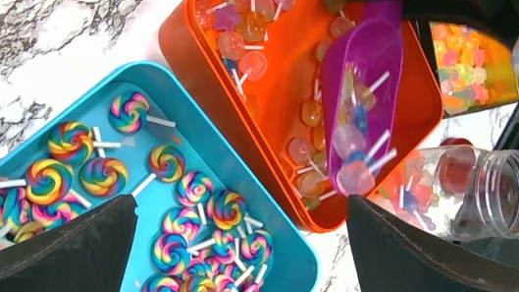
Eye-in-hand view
[request] Which side would I find the blue tray at (291, 278) on relative to my fingers, left or right?
[reply] Should be right.
[request] Are my finger tips less than 7.3 centimetres off from the orange tray at (274, 123)?
[reply] no
[request] For alignment with the purple scoop at (372, 46), what lateral step should the arm take (cm)?
[reply] 9 centimetres to the right to line up with the purple scoop at (372, 46).
